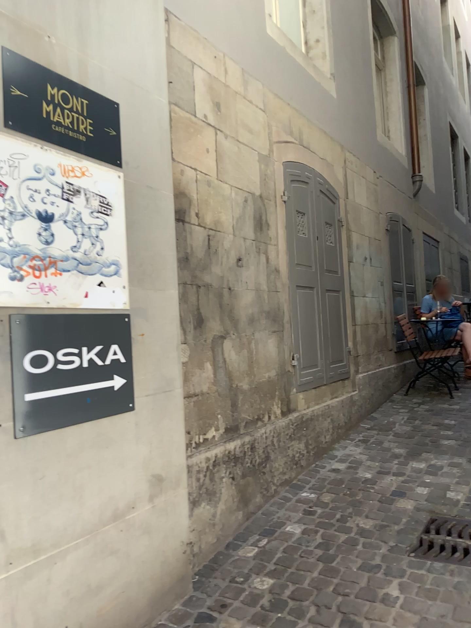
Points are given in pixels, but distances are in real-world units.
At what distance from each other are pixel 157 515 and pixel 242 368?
3.67ft

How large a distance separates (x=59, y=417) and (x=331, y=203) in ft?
10.9

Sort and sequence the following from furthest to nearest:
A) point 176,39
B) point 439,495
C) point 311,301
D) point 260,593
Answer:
point 311,301
point 439,495
point 176,39
point 260,593

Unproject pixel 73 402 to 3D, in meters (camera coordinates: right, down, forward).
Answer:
(-0.59, 0.33, 1.89)

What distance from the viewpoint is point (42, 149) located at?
6.01 feet

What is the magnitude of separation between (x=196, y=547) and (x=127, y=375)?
1018mm

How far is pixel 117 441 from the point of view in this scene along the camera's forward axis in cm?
207

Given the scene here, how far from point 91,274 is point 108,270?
97 mm

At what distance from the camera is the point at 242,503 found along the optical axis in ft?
9.85

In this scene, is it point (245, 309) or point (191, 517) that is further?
point (245, 309)

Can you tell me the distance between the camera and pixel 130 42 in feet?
7.53

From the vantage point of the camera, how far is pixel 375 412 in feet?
16.3

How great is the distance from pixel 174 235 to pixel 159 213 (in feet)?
0.61

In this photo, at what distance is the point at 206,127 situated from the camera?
2.97 m

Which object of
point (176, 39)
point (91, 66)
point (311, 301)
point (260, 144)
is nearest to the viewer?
point (91, 66)

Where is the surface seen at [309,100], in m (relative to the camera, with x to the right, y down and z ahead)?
(0.61, -1.77, 4.37)

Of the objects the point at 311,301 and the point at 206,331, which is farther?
the point at 311,301

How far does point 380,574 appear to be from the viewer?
238 cm

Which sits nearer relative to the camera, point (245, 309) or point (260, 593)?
point (260, 593)

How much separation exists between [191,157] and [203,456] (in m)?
1.59

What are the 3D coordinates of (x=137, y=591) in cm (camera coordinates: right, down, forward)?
(-40, 113, 210)

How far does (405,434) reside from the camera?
427 cm

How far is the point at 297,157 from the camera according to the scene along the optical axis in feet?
13.2
